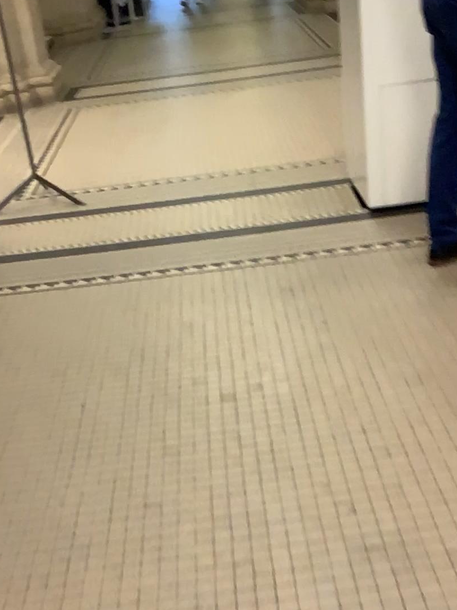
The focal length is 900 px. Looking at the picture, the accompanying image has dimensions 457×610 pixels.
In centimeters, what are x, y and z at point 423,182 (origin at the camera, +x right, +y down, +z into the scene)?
(86, -54, 401)

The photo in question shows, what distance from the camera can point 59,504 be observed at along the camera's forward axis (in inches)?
93.8

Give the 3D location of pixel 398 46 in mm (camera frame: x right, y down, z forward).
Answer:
(732, -1111, 3904)

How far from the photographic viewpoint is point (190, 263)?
3.94 meters

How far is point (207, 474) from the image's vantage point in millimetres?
2446

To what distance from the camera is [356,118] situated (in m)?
4.18

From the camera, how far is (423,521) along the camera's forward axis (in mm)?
2157

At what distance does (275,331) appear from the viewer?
3.23 meters

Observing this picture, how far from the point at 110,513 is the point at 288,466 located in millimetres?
491

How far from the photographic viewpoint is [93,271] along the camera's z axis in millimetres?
3958

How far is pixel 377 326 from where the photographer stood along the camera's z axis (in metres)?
3.15

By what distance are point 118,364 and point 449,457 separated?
122cm

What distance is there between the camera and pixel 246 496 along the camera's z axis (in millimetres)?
2339

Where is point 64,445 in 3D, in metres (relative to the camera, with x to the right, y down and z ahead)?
(-0.49, 0.41, 2.66)
